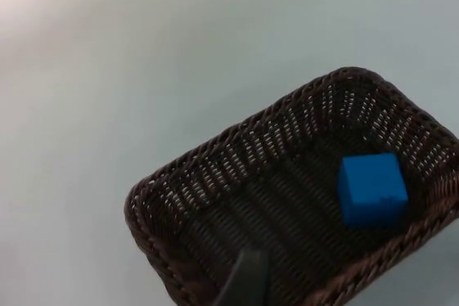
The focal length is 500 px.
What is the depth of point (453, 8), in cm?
68.5
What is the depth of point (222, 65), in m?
0.624
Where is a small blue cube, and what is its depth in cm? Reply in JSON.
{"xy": [371, 186], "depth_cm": 44.9}
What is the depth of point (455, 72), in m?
0.619
